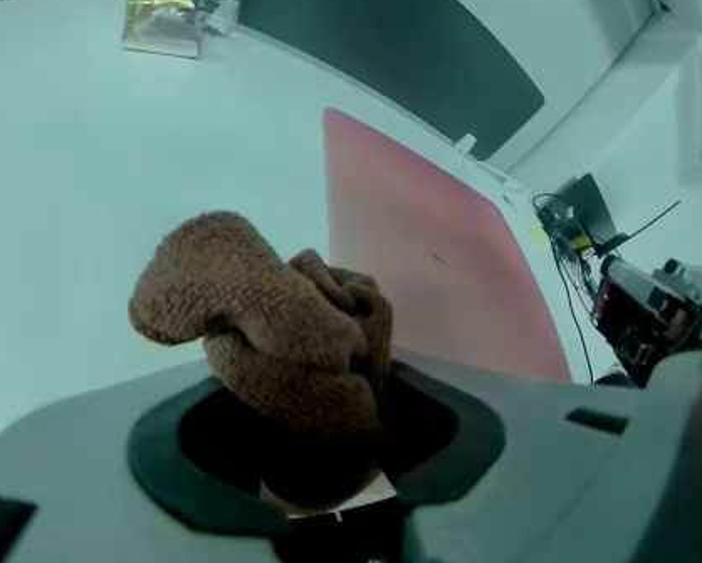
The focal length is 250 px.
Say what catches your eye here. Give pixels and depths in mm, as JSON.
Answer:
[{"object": "bunched brown cloth", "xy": [272, 323], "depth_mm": 65}]

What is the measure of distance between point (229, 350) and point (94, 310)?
85 mm

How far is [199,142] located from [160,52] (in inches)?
6.61

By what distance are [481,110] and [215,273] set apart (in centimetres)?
66.0

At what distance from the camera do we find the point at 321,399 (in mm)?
70

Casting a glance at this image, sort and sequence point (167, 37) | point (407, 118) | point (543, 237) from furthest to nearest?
point (543, 237) > point (407, 118) > point (167, 37)

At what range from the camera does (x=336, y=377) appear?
0.238ft

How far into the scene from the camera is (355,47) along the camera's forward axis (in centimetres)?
34.3

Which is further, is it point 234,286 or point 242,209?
point 242,209

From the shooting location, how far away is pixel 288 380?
0.226 ft

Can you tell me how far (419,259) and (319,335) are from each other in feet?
0.630

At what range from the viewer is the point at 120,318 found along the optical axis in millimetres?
92

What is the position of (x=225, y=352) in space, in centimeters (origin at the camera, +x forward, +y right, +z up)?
(6.6, -3.4, -2.1)

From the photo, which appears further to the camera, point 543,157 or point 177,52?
point 543,157

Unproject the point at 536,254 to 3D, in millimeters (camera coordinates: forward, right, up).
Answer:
(544, 439, 46)

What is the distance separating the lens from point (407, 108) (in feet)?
1.534

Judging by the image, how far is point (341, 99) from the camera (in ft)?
1.119

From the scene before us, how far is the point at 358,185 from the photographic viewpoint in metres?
0.243
